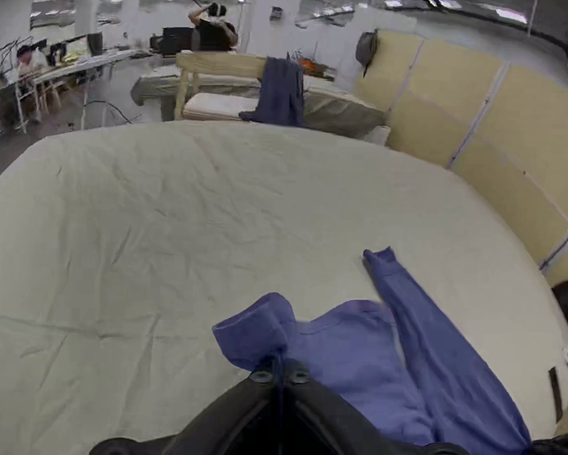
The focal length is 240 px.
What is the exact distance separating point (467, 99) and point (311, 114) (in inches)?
48.96

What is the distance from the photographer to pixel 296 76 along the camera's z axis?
86.1cm

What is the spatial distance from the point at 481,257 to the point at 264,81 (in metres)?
0.923

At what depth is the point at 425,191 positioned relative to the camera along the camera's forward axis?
0.717m

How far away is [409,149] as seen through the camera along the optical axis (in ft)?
6.294

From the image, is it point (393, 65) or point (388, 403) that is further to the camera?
point (393, 65)

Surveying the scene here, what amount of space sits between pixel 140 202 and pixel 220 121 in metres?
0.468

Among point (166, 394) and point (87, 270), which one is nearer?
point (166, 394)

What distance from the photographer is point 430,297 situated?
372mm

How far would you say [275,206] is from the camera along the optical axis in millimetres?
452

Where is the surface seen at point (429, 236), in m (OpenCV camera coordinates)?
(0.355, 0.015, 0.515)

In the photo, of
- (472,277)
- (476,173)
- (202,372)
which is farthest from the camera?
(476,173)

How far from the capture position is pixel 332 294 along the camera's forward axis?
1.092 feet

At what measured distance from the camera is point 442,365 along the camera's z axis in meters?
0.243

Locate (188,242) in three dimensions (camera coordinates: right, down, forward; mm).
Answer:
(-145, 21, 344)

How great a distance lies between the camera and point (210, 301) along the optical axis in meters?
0.284

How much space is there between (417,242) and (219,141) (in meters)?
0.560
